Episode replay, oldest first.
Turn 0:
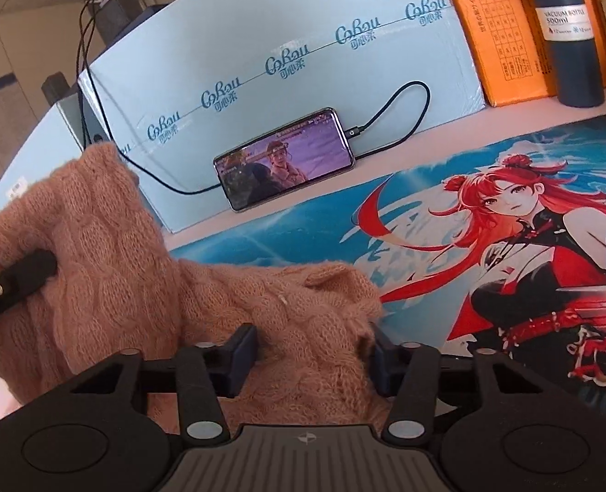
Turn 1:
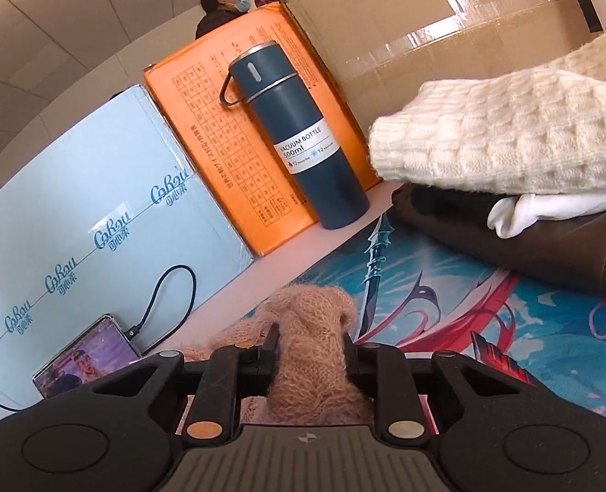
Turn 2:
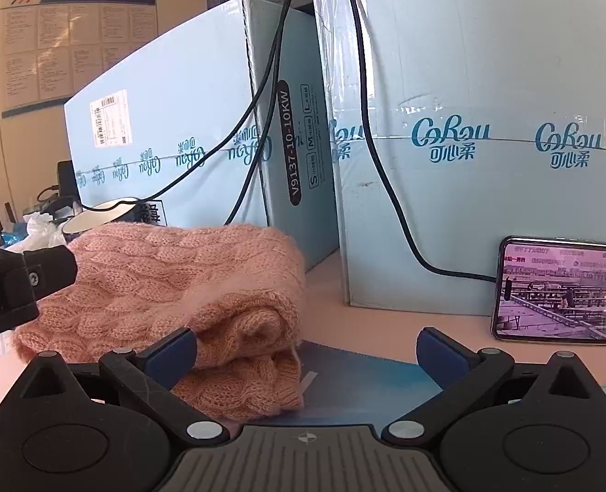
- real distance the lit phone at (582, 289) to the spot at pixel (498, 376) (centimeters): 18
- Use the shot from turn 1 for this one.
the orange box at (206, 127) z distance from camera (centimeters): 39
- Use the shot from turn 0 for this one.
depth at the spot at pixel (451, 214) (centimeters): 22
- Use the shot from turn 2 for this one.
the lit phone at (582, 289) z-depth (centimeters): 18
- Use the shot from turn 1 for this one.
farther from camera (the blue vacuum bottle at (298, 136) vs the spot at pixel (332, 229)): spot at pixel (332, 229)
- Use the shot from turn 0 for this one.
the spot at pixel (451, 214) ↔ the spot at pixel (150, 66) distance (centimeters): 37
